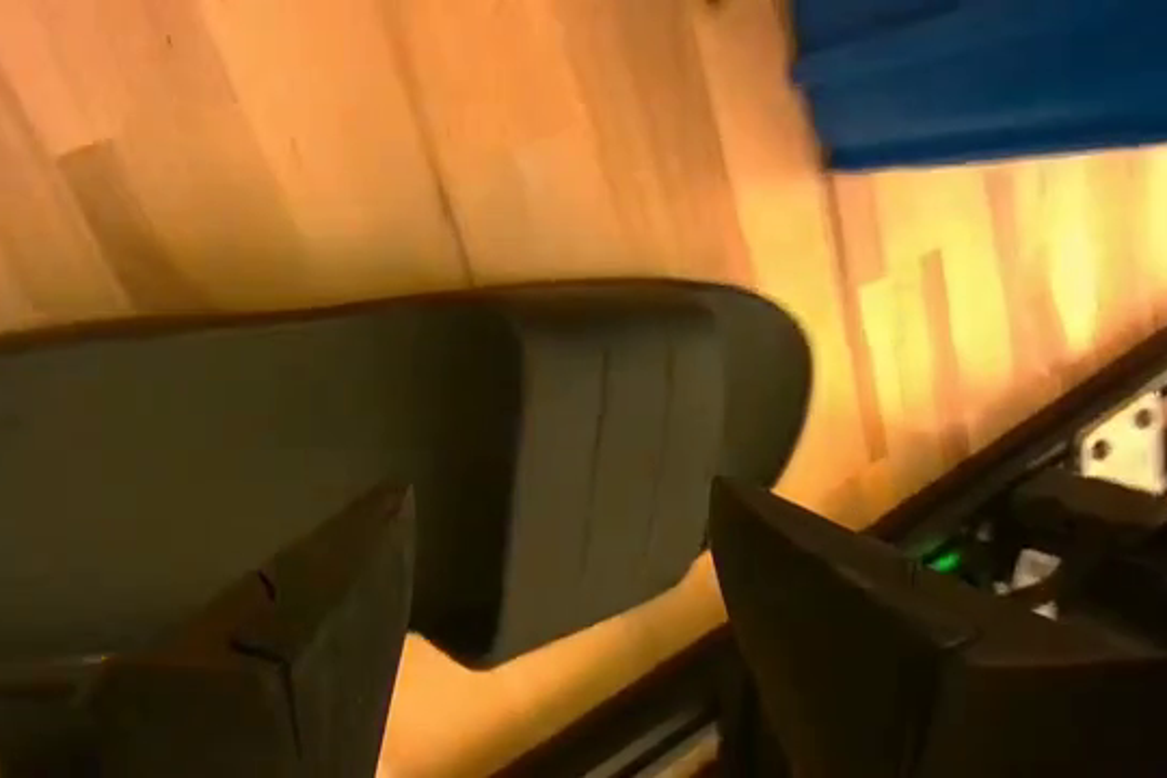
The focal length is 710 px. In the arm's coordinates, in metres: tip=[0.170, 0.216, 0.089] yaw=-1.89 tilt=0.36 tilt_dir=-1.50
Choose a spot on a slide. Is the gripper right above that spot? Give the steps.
Slide: pixel (366, 467)
Where the gripper would land: (455, 394)
Gap right in the image ≈ -0.022 m
Gap up in the image ≈ -0.019 m
Image right, in the arm's axes = (cos(yaw), sin(yaw)) = (cos(-1.89), sin(-1.89)) = (-0.314, -0.949)
Image up, in the arm's axes = (-sin(yaw), cos(yaw)) = (0.949, -0.314)
Move = gap right × image right + gap up × image up = -0.022 × (-0.314, -0.949) + (-0.019) × (0.949, -0.314) = (-0.011, 0.027) m
Goal = tip + move = (0.170, 0.216) + (-0.011, 0.027) = (0.159, 0.243) m
Length of the move = √((-0.011)² + 0.027²) = 0.029 m
Lined up (within 0.02 m)? 0.029 ≥ 0.02, so no
